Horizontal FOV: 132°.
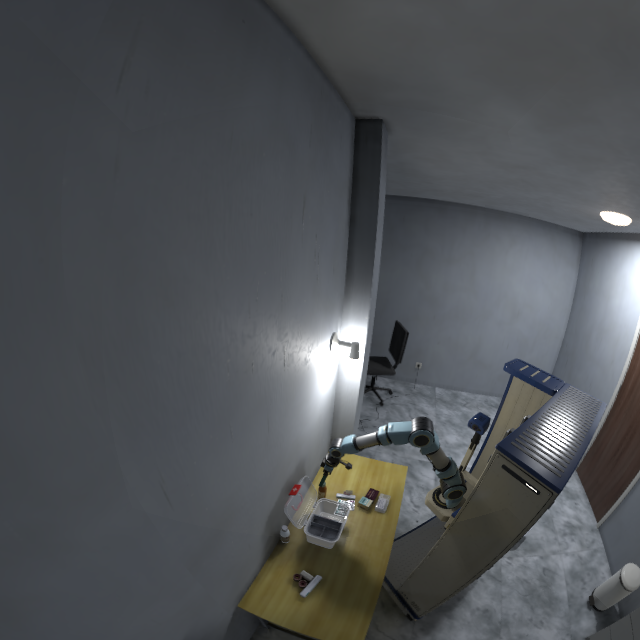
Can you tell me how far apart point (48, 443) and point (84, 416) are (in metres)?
0.063

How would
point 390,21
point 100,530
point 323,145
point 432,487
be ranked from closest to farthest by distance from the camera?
point 100,530 → point 390,21 → point 323,145 → point 432,487

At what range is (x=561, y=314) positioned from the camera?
9.089 ft

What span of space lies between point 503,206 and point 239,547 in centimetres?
360.0

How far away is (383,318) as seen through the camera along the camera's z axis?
3725 mm

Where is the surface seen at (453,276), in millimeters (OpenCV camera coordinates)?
(1705, -556, 3239)

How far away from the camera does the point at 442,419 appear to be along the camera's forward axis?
9.777 ft

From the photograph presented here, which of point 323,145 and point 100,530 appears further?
point 323,145

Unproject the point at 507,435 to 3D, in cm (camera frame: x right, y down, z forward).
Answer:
(62.8, 38.7, 72.6)

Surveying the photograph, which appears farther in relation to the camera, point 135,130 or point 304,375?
point 304,375

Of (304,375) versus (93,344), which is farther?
(304,375)

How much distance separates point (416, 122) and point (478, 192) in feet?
5.287

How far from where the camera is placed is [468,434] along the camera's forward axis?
2.680 meters

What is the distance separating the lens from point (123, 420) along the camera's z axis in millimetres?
301

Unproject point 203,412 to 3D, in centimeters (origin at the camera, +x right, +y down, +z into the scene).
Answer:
(-22.0, 17.5, 47.4)

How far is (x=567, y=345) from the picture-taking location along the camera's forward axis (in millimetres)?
2684

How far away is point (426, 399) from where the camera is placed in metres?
3.408

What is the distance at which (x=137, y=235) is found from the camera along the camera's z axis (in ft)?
0.957

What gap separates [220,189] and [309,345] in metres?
0.651

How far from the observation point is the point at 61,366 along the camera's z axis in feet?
0.693

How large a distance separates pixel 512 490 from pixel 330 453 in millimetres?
734

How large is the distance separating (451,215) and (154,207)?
3503mm

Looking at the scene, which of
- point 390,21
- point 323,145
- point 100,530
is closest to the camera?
point 100,530
